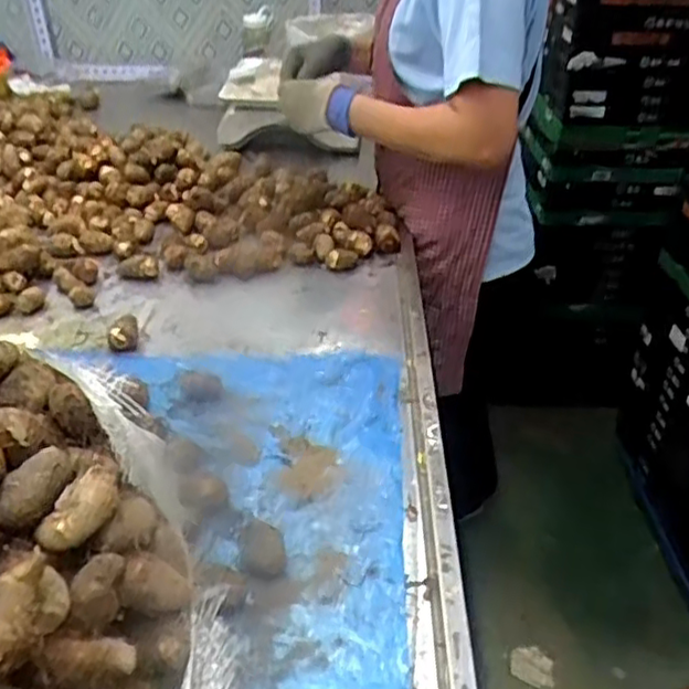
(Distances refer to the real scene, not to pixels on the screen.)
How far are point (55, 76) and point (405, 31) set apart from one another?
118.6 cm

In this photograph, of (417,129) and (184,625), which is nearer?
(184,625)

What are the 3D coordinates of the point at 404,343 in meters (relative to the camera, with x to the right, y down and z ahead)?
(0.077, -0.001, 0.939)

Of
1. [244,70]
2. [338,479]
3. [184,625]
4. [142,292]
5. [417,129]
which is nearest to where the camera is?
[184,625]

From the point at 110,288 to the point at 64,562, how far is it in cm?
64.3

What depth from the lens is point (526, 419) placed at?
1883 millimetres

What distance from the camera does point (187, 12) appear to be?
1773mm

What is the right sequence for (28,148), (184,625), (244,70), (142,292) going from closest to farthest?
(184,625) → (142,292) → (28,148) → (244,70)

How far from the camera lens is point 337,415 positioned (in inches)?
33.06

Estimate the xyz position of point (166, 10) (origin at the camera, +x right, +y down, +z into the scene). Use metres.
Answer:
(-0.436, -0.818, 1.787)

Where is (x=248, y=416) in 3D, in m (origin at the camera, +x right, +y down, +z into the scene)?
(-0.108, 0.081, 0.822)

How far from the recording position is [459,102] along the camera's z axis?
90.0 centimetres

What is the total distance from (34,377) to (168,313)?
1.631 feet

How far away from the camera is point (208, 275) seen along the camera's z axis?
108.7 centimetres

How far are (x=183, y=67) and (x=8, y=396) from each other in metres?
1.54

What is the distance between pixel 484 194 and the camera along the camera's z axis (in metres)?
1.04

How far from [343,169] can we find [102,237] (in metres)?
0.47

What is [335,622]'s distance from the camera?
0.63 meters

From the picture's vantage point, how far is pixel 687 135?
4.300ft

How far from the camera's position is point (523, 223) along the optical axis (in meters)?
1.11

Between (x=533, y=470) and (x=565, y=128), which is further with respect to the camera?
(x=533, y=470)

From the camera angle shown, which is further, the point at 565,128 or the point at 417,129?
the point at 565,128

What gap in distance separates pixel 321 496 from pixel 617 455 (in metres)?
1.25
